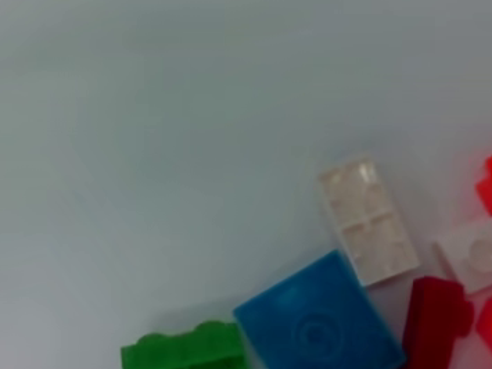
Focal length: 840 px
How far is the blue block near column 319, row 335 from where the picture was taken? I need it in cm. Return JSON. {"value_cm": 21.5}
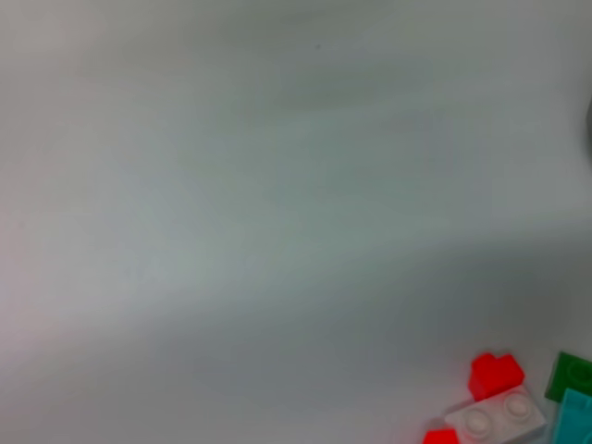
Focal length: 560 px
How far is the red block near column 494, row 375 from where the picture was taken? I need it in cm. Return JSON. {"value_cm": 20.2}
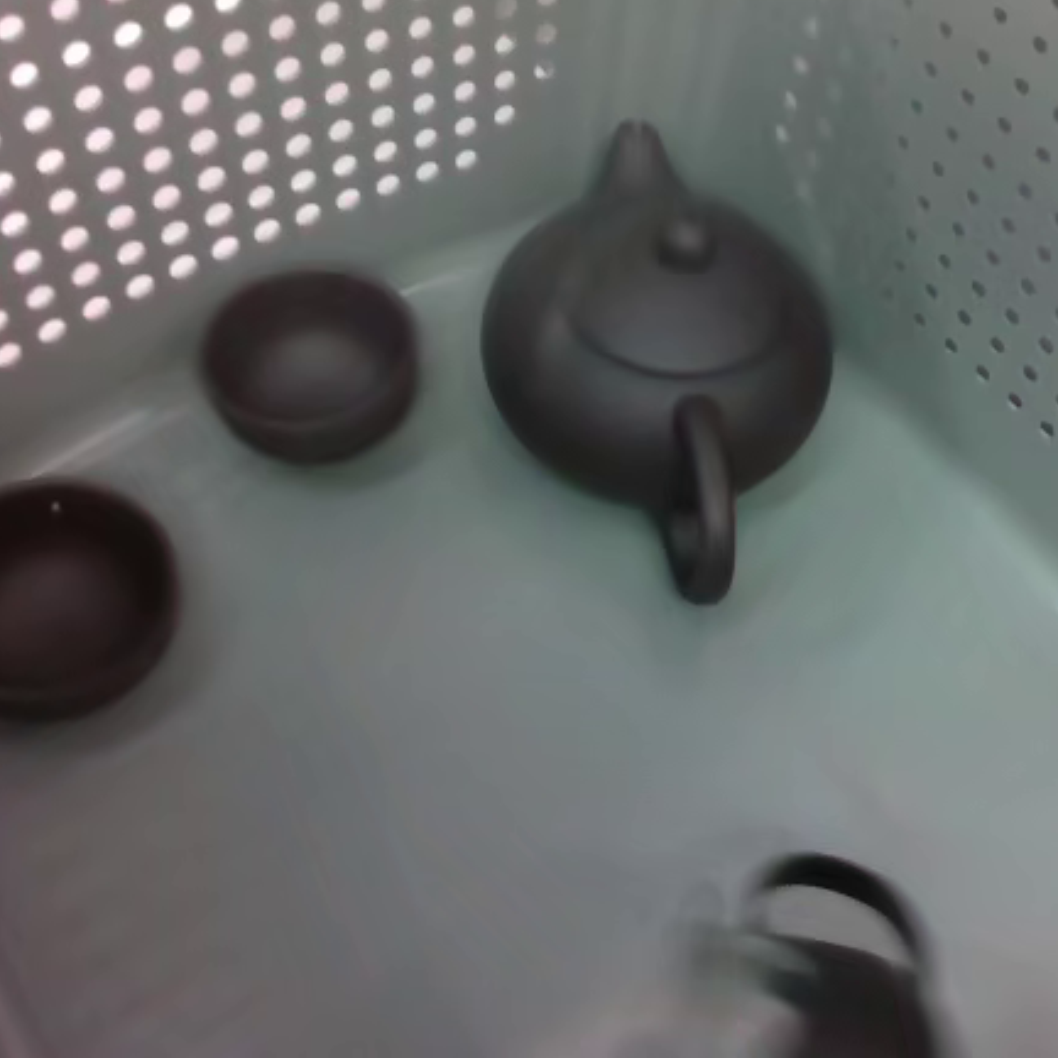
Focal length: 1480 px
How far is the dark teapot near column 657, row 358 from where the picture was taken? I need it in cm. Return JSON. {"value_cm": 33.0}
